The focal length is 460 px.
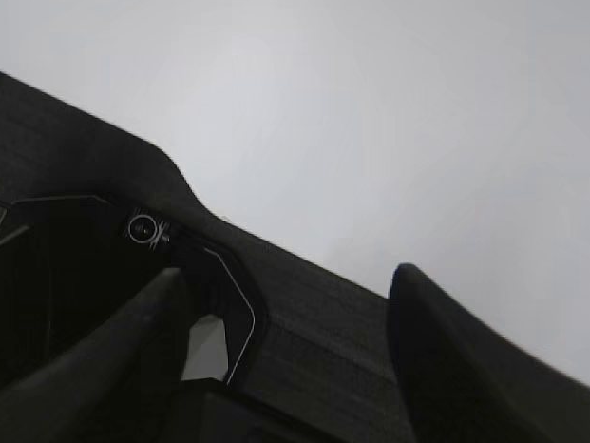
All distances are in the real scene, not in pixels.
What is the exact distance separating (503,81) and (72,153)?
3.347 feet

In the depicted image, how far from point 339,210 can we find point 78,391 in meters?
0.236

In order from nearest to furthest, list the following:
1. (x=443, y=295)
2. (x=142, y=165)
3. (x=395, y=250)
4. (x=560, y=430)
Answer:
(x=560, y=430), (x=443, y=295), (x=395, y=250), (x=142, y=165)

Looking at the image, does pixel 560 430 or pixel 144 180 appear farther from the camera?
pixel 144 180

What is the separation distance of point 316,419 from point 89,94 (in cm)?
97.6

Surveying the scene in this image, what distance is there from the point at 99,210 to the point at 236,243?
0.996ft

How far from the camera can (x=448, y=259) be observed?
29.6 centimetres

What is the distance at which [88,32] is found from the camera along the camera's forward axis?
296mm

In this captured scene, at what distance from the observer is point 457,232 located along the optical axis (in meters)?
0.296

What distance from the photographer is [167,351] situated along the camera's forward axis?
10.3 centimetres

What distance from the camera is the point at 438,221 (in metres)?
0.296

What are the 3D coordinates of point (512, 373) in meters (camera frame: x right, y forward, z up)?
(0.034, 0.074, -0.024)

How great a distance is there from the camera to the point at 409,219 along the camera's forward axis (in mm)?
296

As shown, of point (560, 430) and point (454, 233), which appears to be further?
point (454, 233)

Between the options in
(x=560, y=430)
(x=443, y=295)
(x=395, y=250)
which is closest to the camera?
(x=560, y=430)

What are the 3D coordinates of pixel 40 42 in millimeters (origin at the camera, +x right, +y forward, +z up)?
(-163, 296, 115)

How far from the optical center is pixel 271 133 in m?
0.297

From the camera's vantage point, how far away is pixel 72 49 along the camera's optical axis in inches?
11.66

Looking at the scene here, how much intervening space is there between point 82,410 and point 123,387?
0.56 inches

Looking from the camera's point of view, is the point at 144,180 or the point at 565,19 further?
the point at 144,180

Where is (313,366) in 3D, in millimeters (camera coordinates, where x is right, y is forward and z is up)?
(42, 1092, -334)

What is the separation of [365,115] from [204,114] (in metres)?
0.103

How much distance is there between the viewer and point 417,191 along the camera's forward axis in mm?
297
